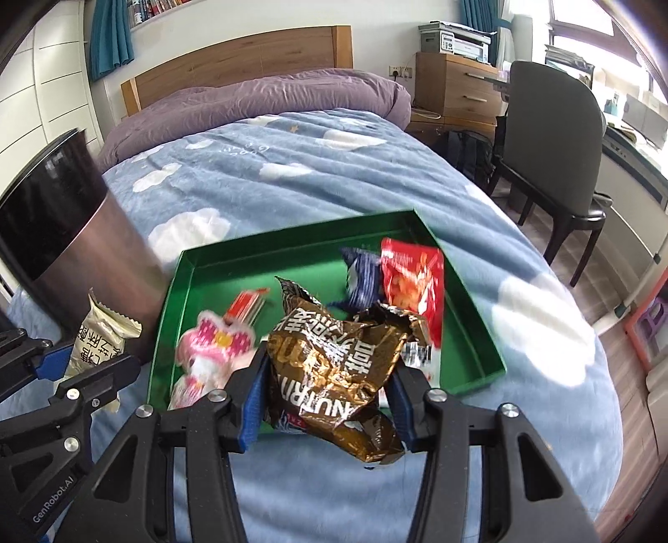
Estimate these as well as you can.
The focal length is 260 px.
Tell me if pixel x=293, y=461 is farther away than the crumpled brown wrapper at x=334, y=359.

Yes

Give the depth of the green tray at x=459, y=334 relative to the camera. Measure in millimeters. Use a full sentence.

Seen from the camera, the green tray at x=459, y=334 lies at a depth of 216 mm.

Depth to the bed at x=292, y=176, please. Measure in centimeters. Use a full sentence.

Looking through the camera, the bed at x=292, y=176 is about 43.5 cm away.

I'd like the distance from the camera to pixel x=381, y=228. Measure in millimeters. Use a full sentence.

Along the camera's viewing axis, pixel x=381, y=228 is 312 mm out.

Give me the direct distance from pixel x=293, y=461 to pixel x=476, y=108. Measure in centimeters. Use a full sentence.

From pixel x=293, y=461 to pixel x=476, y=108 it is 181.8 cm.

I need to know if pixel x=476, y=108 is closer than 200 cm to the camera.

Yes

